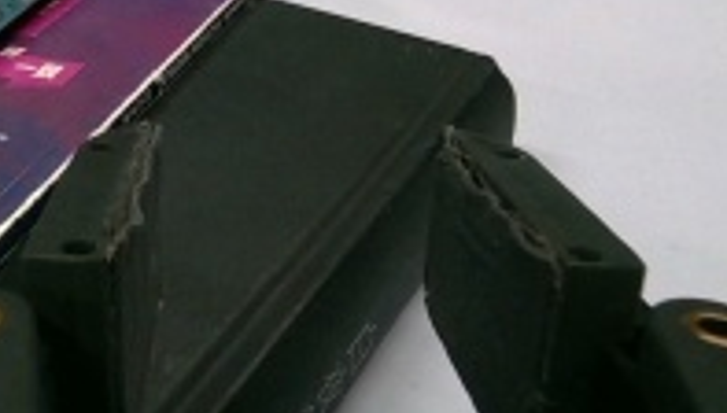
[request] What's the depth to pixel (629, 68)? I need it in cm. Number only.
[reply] 26.3
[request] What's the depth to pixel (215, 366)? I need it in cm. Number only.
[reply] 13.9
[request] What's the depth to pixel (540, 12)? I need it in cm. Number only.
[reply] 28.7
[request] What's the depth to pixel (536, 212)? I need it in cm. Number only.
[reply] 8.6
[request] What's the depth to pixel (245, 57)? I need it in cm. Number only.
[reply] 20.4
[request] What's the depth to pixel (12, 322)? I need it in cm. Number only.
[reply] 6.8
